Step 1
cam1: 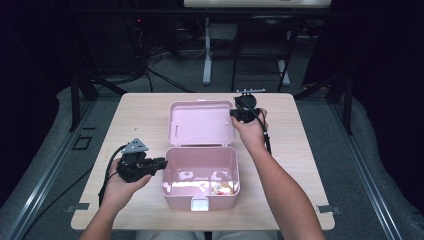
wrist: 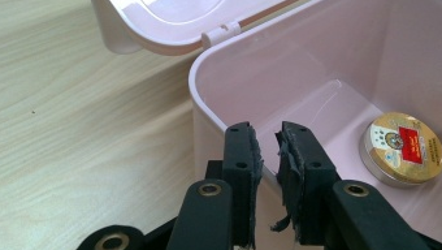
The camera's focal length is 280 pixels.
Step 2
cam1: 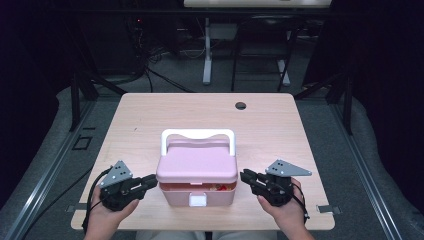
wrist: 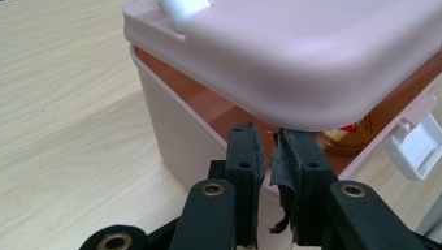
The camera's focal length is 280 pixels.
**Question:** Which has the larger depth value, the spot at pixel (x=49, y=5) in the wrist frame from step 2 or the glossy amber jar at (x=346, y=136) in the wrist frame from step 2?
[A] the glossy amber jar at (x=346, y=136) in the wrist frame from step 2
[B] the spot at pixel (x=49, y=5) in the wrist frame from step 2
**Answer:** B

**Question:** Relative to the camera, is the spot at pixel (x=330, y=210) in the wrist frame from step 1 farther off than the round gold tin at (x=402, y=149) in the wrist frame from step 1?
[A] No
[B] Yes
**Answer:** A

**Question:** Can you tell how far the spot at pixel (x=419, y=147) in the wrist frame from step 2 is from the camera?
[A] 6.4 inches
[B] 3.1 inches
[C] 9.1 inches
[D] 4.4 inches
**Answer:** A

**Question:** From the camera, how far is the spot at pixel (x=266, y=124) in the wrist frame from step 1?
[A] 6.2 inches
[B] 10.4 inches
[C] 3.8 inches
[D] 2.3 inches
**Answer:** B

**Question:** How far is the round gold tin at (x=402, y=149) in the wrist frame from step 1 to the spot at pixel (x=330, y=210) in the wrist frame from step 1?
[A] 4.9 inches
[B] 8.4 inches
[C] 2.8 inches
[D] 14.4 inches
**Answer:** B

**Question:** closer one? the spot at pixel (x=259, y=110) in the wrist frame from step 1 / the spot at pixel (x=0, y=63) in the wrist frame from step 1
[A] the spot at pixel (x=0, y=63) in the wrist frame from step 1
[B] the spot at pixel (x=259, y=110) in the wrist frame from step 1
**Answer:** B

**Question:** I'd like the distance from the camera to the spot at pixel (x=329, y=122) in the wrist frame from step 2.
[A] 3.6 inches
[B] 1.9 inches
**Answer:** A

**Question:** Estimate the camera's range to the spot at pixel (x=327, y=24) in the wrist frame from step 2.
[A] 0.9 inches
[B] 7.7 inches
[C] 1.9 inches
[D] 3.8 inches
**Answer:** D

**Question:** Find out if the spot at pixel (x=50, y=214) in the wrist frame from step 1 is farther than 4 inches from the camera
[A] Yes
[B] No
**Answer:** A

